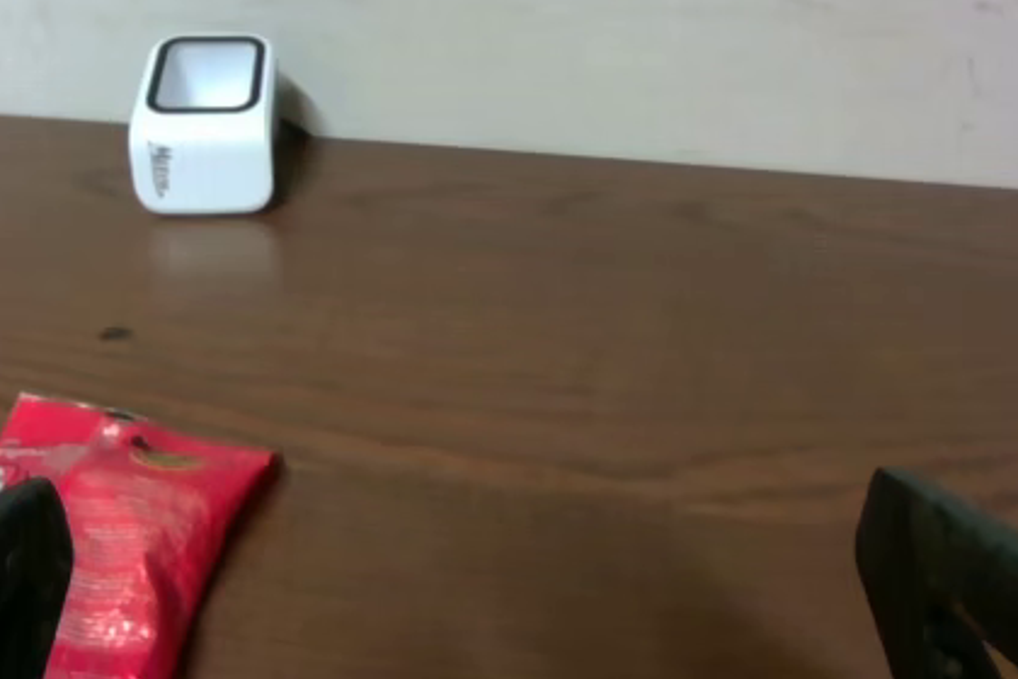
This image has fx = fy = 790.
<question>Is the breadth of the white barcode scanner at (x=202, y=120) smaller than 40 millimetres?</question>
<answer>no</answer>
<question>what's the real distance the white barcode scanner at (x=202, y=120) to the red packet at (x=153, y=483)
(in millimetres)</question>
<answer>Estimated: 270 millimetres.</answer>
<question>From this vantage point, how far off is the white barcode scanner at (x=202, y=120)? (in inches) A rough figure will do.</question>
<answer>Roughly 19 inches.</answer>
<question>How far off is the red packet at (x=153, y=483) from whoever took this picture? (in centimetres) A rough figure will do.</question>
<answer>It's roughly 27 centimetres from the lens.</answer>
